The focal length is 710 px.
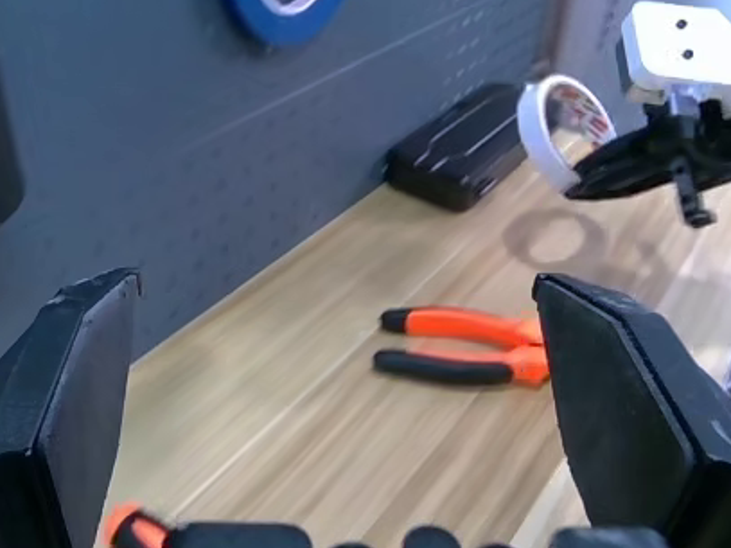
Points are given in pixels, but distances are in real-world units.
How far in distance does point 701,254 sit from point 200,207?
379 millimetres

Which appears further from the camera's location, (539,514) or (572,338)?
(539,514)

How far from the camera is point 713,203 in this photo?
2.047 feet

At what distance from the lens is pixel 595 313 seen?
0.350ft

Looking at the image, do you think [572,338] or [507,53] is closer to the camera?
[572,338]

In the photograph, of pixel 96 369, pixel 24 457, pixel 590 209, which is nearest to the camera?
pixel 24 457

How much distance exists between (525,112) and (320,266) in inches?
6.88

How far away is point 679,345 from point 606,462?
0.062 ft

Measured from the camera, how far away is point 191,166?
1.335 feet

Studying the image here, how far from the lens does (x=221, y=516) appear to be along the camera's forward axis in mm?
349

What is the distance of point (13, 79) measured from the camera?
29.1 cm

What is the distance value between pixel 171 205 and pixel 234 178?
0.05 metres

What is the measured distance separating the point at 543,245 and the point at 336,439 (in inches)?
9.83

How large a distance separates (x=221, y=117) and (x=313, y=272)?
141mm

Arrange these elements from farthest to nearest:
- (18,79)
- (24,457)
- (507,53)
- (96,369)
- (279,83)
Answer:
(507,53), (279,83), (18,79), (96,369), (24,457)

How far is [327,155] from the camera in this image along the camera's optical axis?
0.53 meters

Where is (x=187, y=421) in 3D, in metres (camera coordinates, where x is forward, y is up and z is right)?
(0.394, -0.083, -0.101)

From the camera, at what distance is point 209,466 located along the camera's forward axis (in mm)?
372

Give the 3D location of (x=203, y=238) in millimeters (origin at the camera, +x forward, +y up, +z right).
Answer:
(441, 23, -103)

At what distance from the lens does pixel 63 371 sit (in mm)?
87

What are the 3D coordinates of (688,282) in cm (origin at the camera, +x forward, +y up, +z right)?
(53.0, -0.6, 22.9)

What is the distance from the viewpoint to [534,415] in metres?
0.42

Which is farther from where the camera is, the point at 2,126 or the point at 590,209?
the point at 590,209
